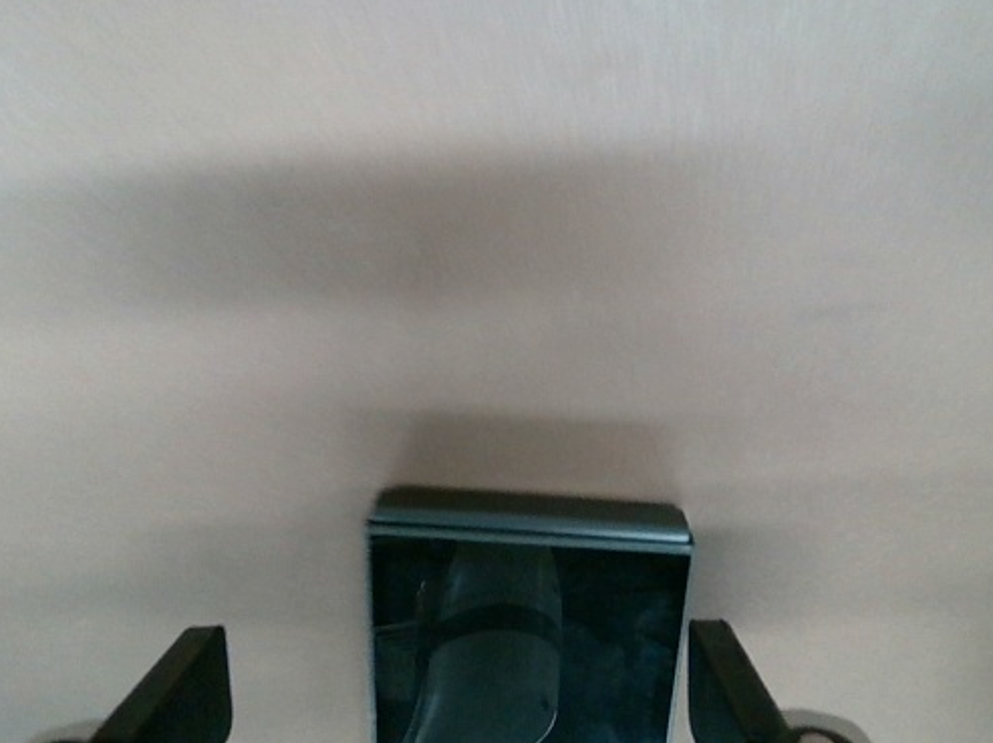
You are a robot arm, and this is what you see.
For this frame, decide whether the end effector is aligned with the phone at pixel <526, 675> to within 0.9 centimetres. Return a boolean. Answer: False
